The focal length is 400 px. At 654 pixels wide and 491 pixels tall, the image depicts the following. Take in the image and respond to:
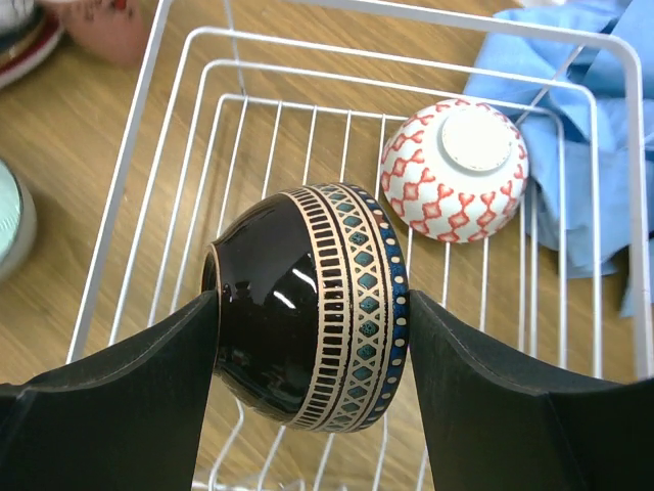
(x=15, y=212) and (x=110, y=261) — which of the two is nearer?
(x=15, y=212)

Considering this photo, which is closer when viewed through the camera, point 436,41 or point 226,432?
point 226,432

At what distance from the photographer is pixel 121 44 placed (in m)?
0.326

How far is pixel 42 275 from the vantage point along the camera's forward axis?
0.317m

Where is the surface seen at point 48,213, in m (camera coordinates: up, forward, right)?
(0.028, 0.327, -0.232)

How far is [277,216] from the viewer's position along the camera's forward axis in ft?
0.492

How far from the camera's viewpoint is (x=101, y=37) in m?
0.310

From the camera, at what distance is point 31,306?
31.1 centimetres

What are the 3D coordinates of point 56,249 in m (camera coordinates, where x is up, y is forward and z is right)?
(-0.001, 0.322, -0.221)

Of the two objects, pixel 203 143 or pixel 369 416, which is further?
pixel 203 143

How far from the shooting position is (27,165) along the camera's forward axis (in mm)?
335

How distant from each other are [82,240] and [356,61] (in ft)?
0.941

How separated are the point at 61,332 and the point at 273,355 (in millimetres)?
260

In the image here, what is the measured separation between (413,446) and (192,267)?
282 mm

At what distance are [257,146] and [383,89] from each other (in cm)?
12.9

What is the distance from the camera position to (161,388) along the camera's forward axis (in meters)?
0.066

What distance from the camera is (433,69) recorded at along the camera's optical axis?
1.237 feet

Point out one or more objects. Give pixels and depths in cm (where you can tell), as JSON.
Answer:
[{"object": "rack wires", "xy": [190, 134]}, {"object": "pink-patterned bowl", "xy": [455, 172], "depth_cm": 27.6}, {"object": "dark brown patterned bowl", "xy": [307, 317], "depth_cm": 13.1}]
